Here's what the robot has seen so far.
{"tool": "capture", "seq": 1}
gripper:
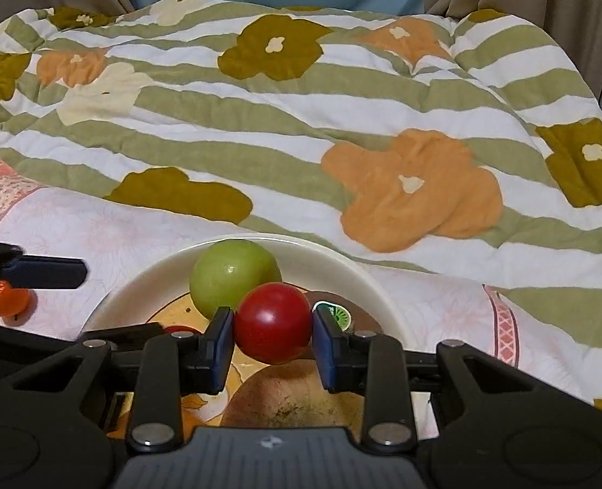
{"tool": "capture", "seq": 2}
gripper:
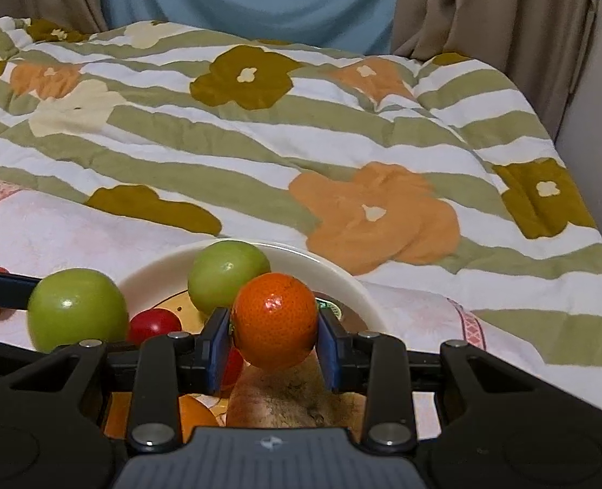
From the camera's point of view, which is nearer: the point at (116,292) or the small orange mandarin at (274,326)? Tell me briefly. The small orange mandarin at (274,326) is in front.
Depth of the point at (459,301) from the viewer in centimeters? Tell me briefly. 52.6 centimetres or so.
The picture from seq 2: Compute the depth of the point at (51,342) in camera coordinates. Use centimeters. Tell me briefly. I'd say 15.5 centimetres.
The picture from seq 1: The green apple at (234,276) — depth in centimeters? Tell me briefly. 21.9 centimetres from the camera.
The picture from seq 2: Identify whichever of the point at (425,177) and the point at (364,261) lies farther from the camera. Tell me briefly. The point at (425,177) lies farther out.
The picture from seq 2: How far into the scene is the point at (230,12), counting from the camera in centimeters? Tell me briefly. Roughly 127.7 centimetres from the viewpoint.
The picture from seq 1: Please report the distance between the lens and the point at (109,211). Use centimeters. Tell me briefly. 34.1 centimetres.
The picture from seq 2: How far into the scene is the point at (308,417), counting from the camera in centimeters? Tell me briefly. It's about 16.2 centimetres away.
